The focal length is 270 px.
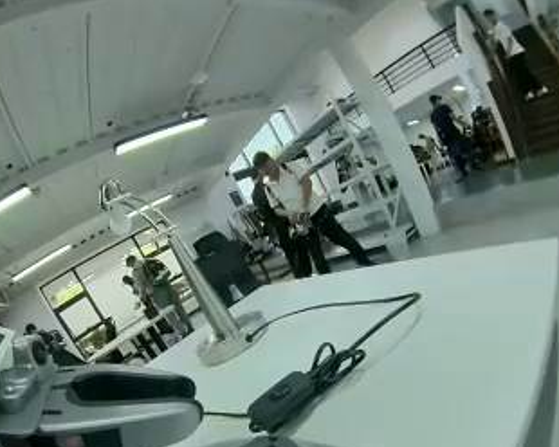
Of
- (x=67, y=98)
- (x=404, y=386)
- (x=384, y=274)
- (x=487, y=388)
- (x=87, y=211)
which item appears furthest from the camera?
(x=87, y=211)

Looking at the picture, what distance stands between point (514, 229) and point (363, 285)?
8.599 feet

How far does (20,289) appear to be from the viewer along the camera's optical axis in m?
3.970

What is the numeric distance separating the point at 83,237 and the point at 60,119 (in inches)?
120.04

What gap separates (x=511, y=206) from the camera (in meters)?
2.505

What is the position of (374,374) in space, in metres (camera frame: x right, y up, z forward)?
(0.089, -0.132, 0.213)

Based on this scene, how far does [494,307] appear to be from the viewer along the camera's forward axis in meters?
0.215

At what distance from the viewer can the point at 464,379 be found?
15.6cm

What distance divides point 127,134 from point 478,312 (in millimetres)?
3805

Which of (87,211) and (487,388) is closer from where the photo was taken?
(487,388)

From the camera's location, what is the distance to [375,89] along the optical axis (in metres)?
3.163

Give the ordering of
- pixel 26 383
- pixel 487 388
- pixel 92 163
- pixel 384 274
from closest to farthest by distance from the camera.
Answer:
1. pixel 26 383
2. pixel 487 388
3. pixel 384 274
4. pixel 92 163

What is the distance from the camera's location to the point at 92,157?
2938mm

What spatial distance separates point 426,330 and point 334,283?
29.6 centimetres

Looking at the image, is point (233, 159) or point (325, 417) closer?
point (325, 417)

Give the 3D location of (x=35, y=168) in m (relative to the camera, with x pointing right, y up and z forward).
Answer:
(-2.685, 0.802, 2.530)

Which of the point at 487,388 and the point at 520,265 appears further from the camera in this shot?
the point at 520,265

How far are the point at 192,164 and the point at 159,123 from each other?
70.95 inches

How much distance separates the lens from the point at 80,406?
0.377 feet

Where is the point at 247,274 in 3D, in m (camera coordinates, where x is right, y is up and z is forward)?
(-0.292, -0.465, 2.475)

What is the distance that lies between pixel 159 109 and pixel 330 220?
8.099 feet

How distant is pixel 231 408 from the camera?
0.862 feet

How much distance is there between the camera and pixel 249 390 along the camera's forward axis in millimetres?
286
